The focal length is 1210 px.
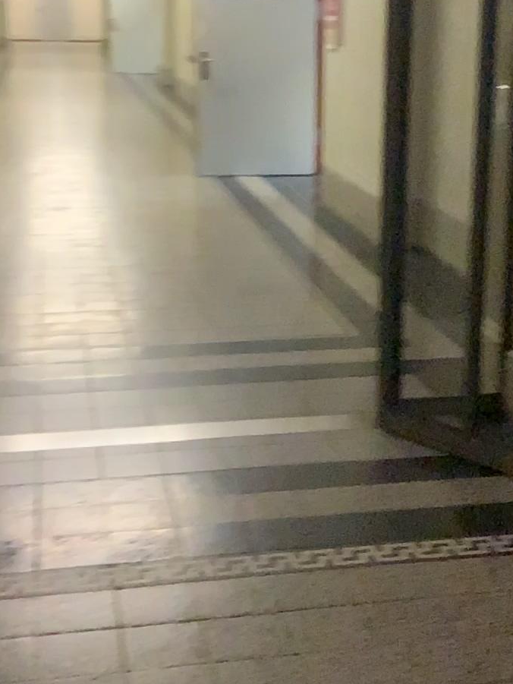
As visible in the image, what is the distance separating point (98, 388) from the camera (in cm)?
475

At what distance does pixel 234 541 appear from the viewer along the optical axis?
353 cm

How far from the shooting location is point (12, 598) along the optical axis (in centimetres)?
321

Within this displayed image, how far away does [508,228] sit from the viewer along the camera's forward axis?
4404 mm

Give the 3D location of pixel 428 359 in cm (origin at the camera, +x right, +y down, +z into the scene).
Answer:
(63, 6, 442)

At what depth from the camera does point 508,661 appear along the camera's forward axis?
2921mm

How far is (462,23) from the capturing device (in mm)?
4722

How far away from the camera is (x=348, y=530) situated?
3.60 metres

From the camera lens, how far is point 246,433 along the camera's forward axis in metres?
4.35

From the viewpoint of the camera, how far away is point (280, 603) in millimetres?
3178
